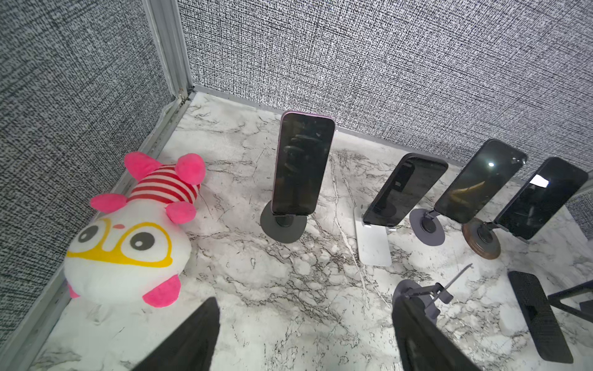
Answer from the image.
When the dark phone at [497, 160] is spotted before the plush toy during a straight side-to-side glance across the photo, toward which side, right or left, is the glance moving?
Left.
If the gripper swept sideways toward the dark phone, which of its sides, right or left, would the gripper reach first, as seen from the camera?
Left.
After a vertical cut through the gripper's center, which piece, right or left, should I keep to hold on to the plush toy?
Left.
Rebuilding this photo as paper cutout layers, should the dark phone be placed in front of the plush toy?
No.
